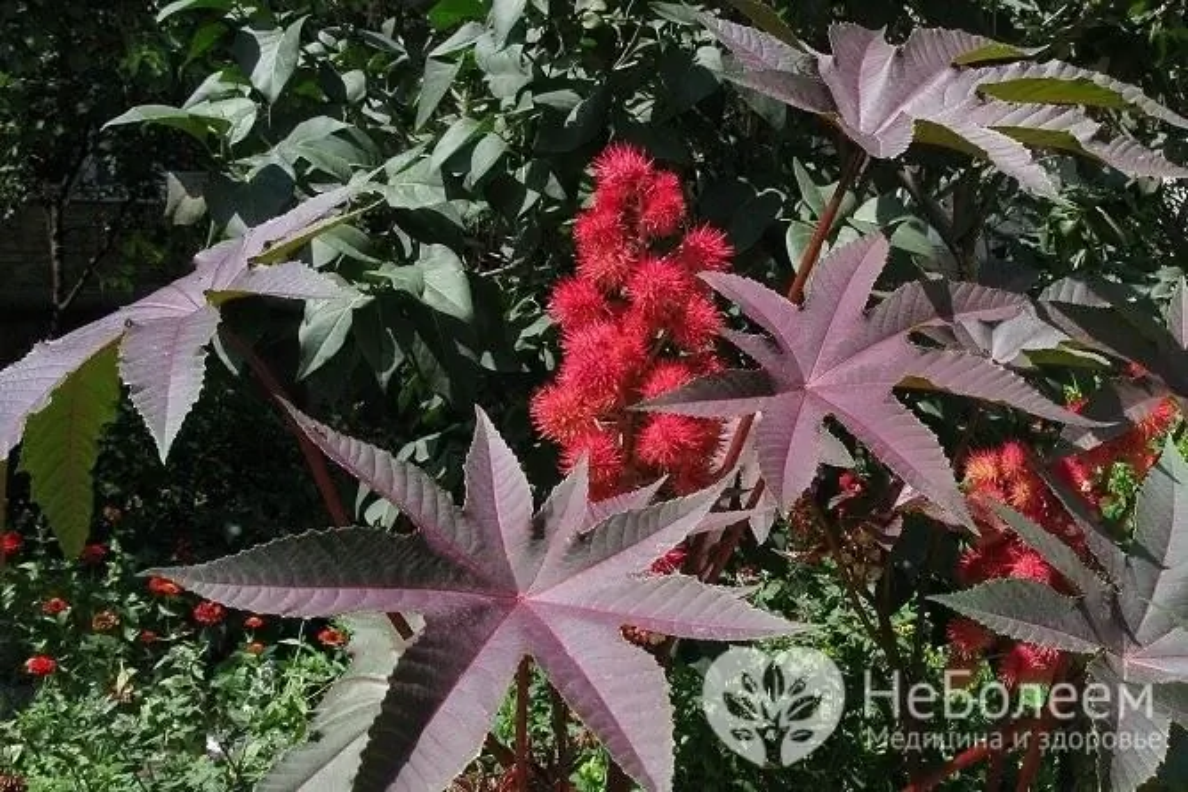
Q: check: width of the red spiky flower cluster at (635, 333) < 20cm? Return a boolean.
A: true
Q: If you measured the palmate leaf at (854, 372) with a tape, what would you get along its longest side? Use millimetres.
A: approximately 289mm
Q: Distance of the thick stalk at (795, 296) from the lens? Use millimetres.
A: approximately 1486mm
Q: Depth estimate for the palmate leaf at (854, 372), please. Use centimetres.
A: approximately 135.7cm
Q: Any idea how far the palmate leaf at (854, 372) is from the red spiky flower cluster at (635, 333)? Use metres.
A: approximately 0.169m
